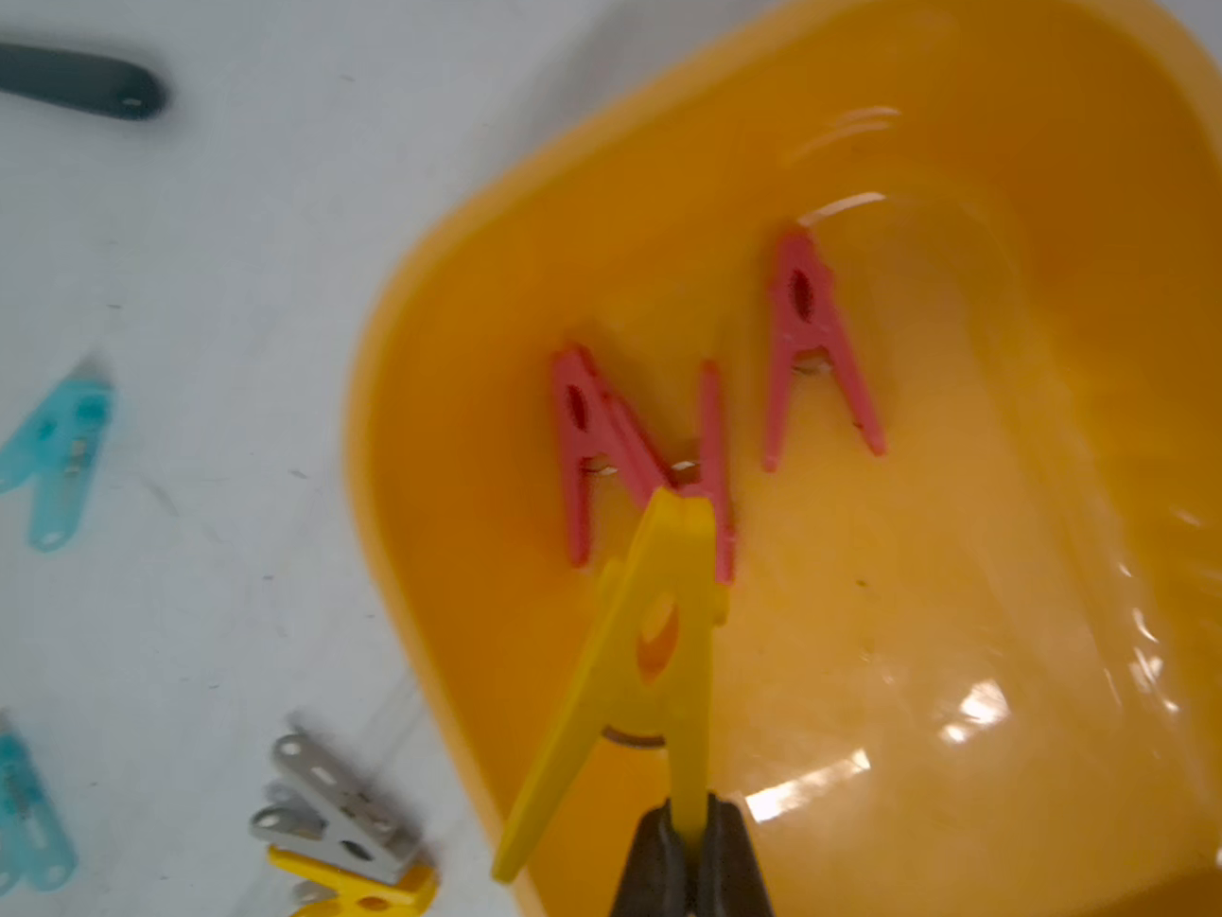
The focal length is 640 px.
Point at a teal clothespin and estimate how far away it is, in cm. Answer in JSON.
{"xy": [49, 452], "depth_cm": 21.4}
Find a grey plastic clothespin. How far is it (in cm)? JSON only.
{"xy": [333, 823], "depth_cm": 20.9}
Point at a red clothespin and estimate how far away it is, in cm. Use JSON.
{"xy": [806, 319], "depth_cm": 16.1}
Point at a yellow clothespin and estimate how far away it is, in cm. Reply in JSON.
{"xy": [668, 670], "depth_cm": 9.0}
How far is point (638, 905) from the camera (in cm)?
7.3
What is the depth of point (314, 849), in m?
0.211
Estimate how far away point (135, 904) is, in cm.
23.4
